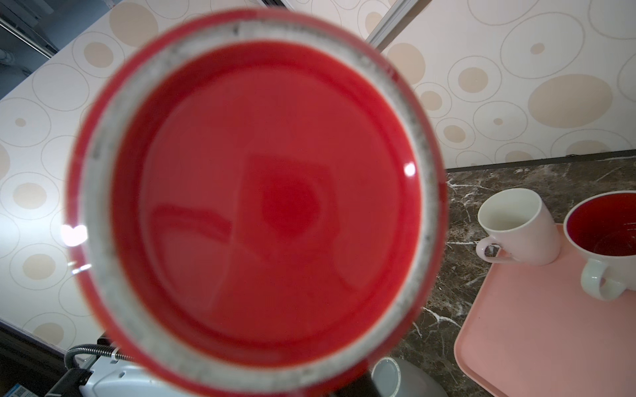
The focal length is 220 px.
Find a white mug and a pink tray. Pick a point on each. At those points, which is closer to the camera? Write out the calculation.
White mug: at (513, 215), depth ≈ 37.1 cm
Pink tray: at (544, 341), depth ≈ 29.4 cm
Compare the depths: 29.4 < 37.1
Closer: pink tray
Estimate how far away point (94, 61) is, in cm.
54.4
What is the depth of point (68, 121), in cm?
53.2
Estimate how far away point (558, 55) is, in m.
0.361
